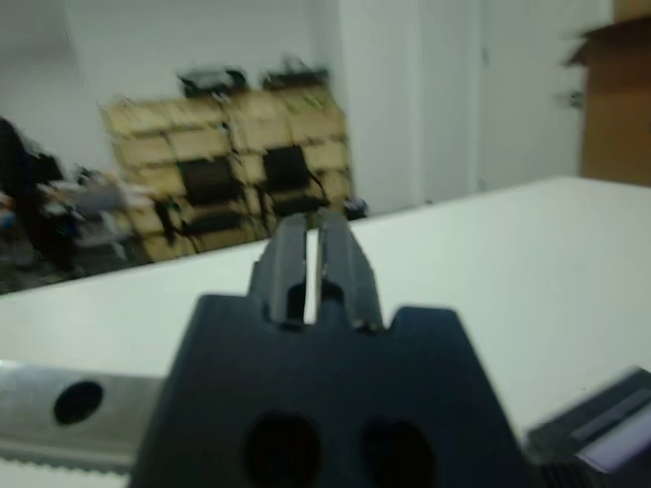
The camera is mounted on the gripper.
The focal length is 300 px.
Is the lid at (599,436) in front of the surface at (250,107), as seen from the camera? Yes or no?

yes

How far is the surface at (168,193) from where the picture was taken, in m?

2.414 meters

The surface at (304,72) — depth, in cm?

238.6 centimeters

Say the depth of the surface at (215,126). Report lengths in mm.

2406 millimeters

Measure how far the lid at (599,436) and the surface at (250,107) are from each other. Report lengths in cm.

261.8 centimeters

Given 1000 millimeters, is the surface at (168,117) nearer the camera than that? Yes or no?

no

